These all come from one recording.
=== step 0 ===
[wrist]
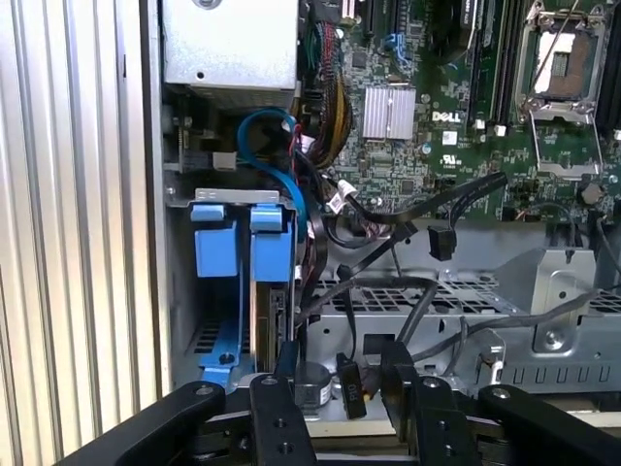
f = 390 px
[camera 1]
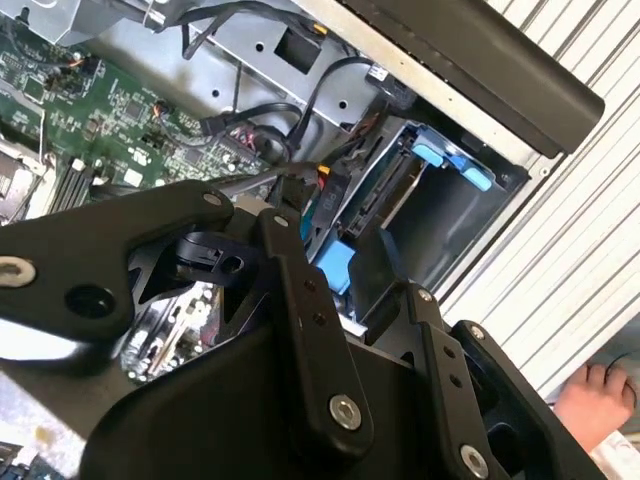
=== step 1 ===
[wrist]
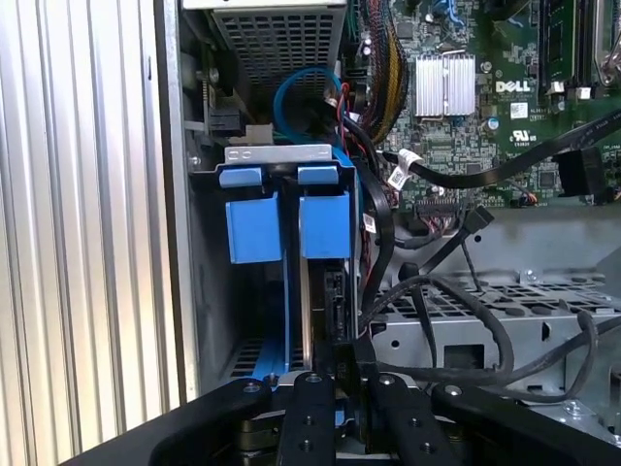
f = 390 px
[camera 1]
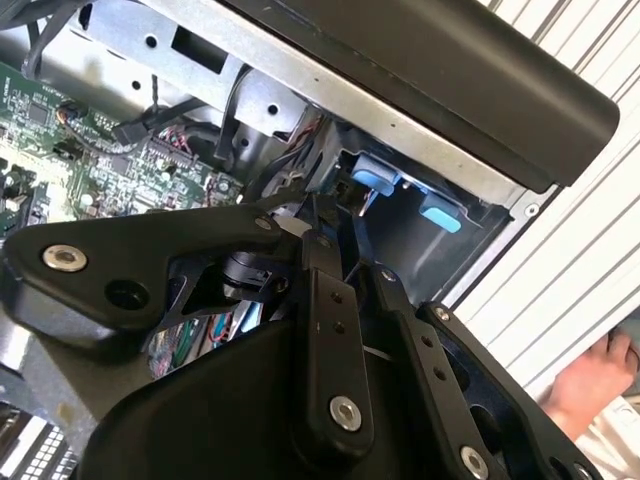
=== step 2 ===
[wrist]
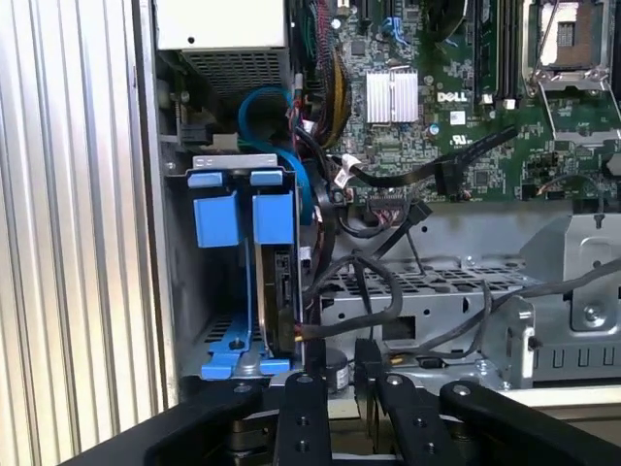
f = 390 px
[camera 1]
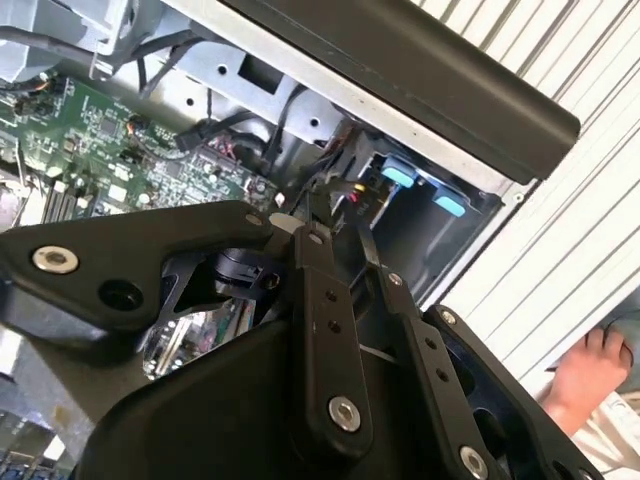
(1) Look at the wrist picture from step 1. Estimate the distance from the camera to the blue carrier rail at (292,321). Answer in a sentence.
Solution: The z-distance from the camera to the blue carrier rail at (292,321) is 199mm.
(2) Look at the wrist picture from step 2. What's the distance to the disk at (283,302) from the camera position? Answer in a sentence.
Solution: The camera is separated from the disk at (283,302) by 211mm.
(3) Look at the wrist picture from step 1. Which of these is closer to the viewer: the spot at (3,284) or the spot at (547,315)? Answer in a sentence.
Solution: Of the spot at (3,284) and the spot at (547,315), nearest the camera position is the spot at (547,315).
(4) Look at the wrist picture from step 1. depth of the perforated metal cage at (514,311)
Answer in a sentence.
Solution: The distance from the camera to the perforated metal cage at (514,311) is 235mm.
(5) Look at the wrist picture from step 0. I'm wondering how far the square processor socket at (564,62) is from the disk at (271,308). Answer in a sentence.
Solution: From the disk at (271,308) to the square processor socket at (564,62) it is 338mm.
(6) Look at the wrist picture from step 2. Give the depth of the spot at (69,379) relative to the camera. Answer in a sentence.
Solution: The spot at (69,379) appears at a camera distance of 368mm.
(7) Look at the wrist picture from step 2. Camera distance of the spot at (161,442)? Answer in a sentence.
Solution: The camera sees the spot at (161,442) at a depth of 83mm.
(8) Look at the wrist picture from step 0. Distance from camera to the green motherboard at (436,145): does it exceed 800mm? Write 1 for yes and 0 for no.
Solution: 0
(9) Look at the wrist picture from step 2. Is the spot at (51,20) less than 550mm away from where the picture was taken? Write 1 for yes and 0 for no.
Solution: 1
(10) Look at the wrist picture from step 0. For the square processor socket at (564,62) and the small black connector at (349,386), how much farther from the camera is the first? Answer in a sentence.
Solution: The extra depth of the square processor socket at (564,62) over the small black connector at (349,386) is 178mm.
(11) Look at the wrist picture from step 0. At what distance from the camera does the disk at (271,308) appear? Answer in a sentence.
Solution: The disk at (271,308) sits 216mm from the camera.
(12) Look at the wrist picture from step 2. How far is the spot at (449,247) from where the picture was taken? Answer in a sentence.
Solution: Relative to the camera, the spot at (449,247) sits at a depth of 362mm.
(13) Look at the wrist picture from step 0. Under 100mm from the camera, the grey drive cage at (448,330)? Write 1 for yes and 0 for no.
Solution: 0
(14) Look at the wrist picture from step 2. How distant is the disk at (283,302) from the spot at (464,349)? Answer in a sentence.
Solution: The straight-line distance between the spot at (464,349) and the disk at (283,302) is 147mm.
